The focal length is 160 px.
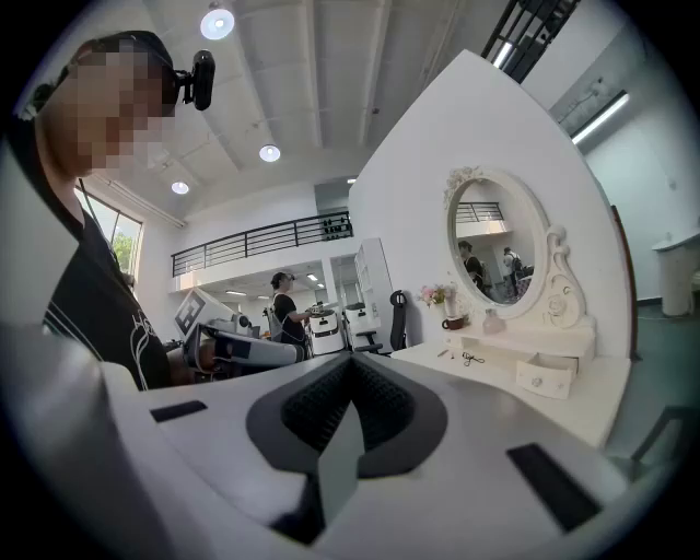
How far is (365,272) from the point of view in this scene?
2.317 meters

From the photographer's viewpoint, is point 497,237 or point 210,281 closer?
point 497,237

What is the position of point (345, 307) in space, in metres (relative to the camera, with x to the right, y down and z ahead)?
(-0.158, 0.723, 3.521)

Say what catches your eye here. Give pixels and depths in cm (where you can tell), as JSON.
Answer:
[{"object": "drawer", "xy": [543, 375]}, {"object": "curler", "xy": [473, 359], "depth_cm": 57.4}]

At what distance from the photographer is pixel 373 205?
2124 mm

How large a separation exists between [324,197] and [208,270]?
3975 millimetres

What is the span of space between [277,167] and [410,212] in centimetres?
497.8

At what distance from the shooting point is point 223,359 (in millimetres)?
163

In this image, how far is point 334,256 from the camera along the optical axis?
4114 millimetres

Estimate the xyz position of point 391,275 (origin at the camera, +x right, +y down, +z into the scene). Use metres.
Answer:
(0.482, 0.007, 2.028)

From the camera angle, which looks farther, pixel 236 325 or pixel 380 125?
pixel 380 125

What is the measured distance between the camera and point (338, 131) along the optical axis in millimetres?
3858

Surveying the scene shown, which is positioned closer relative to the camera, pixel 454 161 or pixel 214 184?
pixel 454 161

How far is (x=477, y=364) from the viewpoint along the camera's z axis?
522mm

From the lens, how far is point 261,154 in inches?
128.49

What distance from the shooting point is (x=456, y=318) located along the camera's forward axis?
785 mm

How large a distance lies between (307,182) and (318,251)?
6.979ft

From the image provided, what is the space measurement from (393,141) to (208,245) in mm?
5378
